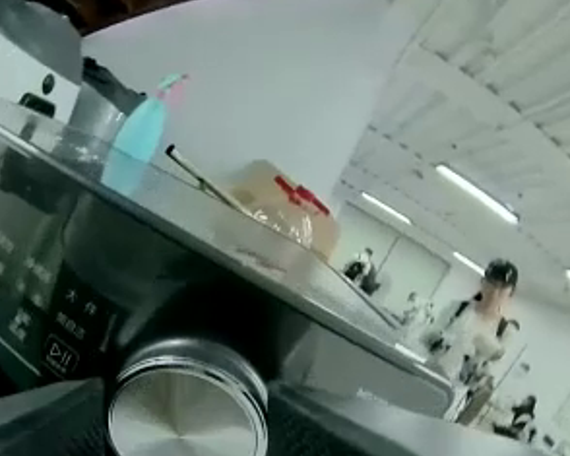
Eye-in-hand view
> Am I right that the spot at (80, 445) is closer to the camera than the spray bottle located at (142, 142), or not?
Yes
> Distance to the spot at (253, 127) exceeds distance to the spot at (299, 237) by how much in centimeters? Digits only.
69
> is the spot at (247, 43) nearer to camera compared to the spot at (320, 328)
No
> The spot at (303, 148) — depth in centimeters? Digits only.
173
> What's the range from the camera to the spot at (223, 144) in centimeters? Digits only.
160
